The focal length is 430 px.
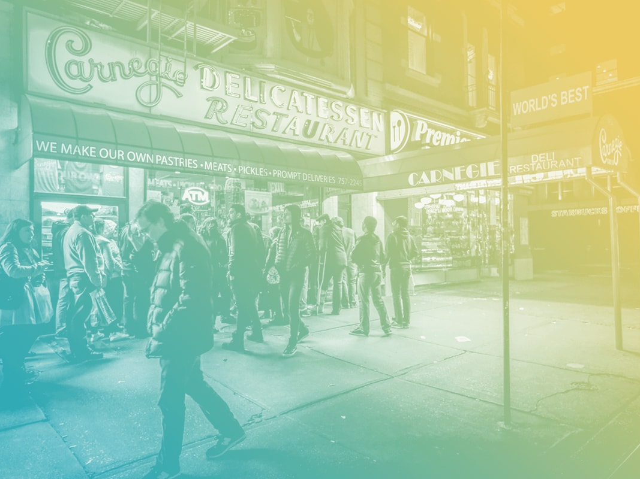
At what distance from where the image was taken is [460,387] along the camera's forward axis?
5141 mm

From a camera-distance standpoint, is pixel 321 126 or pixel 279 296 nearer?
pixel 279 296

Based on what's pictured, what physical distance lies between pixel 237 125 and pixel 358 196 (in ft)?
14.3

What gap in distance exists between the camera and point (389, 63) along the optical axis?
13077mm

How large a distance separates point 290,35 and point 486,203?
10.2 meters

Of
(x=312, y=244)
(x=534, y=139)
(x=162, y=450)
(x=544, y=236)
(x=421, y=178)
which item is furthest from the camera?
(x=544, y=236)

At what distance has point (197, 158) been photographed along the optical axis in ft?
26.7

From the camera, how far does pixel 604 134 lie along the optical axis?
249 inches

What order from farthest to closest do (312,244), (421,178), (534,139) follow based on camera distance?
(421,178), (534,139), (312,244)

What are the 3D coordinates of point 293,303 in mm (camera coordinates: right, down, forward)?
(-419, 1017, 6790)

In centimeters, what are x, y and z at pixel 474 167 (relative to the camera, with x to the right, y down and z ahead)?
(318, -148, 893)

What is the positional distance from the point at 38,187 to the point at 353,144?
7.62 meters

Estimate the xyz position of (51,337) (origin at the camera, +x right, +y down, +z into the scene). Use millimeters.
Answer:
(-4650, 1700, 7371)

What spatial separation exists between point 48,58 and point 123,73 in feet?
4.08

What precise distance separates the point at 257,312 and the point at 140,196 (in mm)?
3801

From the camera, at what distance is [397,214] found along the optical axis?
13027mm

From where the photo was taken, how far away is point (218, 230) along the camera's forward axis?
7.96m

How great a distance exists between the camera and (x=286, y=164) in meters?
9.51

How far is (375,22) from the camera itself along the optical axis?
1262cm

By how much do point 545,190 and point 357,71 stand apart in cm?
1754

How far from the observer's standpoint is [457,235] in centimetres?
1549

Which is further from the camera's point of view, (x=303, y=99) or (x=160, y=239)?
(x=303, y=99)
